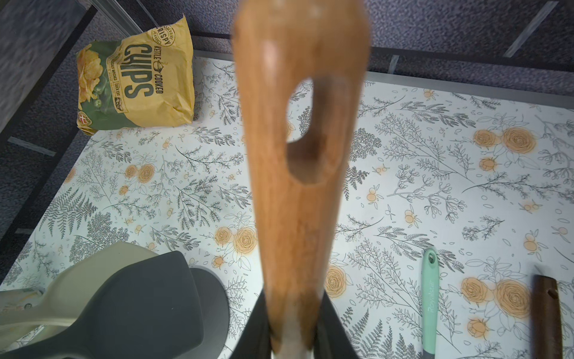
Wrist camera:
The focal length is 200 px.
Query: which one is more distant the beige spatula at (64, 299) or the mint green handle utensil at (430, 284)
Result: the mint green handle utensil
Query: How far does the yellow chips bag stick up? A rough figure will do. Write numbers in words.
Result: eleven centimetres
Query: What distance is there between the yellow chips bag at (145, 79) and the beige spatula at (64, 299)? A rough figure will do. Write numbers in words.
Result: thirty-six centimetres
